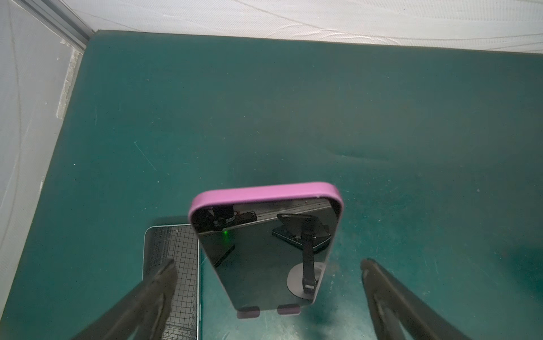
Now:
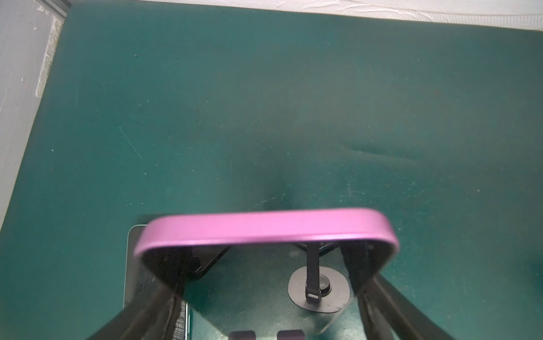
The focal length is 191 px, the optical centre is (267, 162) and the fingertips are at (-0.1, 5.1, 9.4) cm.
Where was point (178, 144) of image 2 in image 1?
[186, 155]
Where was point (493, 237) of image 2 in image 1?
[458, 224]
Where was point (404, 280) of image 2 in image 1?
[385, 263]
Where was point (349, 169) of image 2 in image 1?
[335, 171]
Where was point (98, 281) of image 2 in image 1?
[117, 277]
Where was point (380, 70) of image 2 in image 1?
[358, 87]
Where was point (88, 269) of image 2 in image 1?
[108, 267]
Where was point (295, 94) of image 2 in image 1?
[286, 109]
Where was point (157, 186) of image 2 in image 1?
[169, 192]
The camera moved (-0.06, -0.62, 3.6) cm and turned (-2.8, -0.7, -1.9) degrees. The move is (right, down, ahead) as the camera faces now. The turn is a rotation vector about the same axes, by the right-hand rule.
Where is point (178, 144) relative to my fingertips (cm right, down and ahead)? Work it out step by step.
Same point in image 1: (186, 155)
Lens distortion: small
Corrected for the turn = (186, 155) rotated by (2.8, 0.7, 1.9) degrees = (189, 143)
Parallax in x = 189 - 178 = 11 px
Pixels from centre = 189 - 267 = -78 px
Depth = (focal length * move right - pixels from centre * move ahead) / parallax = (191 * (-0.06) - (-78) * 3.6) / 11 = (-11.46 - (-280.8)) / 11 = 269.34 / 11 = 24.5 cm
Right of the camera = (x - centre x) * depth / focal length = (178 - 267) * 24.5 / 191 = -11.4 cm
Down from the camera = (y - centre y) * depth / focal length = (144 - 162) * 24.5 / 191 = -2.3 cm
From the fingertips = (right, down, depth) - fingertips = (-11.4, -2.3, 24.5) - (-0.1, 5.1, 9.4) = (-11.3, -7.4, 15.1) cm
Is that point where the fingertips would close? no
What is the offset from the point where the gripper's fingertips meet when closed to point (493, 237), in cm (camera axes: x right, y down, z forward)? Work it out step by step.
Same point in image 1: (458, 224)
Lens distortion: small
Corrected for the turn = (458, 224) rotated by (2.8, 0.7, 1.9) degrees = (458, 221)
Parallax in x = 458 - 493 = -35 px
Pixels from centre = 458 - 267 = 191 px
Depth = (focal length * move right - pixels from centre * move ahead) / parallax = (191 * (-0.06) - 191 * 3.6) / (-35) = (-11.46 - 687.6) / (-35) = -699.06 / (-35) = 20.0 cm
Right of the camera ≈ 23.7 cm
Down from the camera ≈ 7.4 cm
From the fingertips = (right, down, depth) - fingertips = (23.7, 7.4, 20.0) - (-0.1, 5.1, 9.4) = (23.8, 2.3, 10.6) cm
Is that point where the fingertips would close? no
